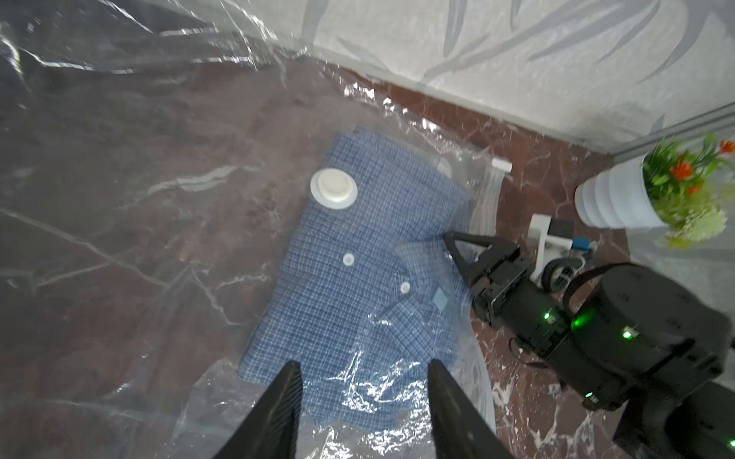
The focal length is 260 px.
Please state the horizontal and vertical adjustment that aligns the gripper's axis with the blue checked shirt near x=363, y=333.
left: 0.3 cm; down: 12.7 cm
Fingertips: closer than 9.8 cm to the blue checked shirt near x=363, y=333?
no
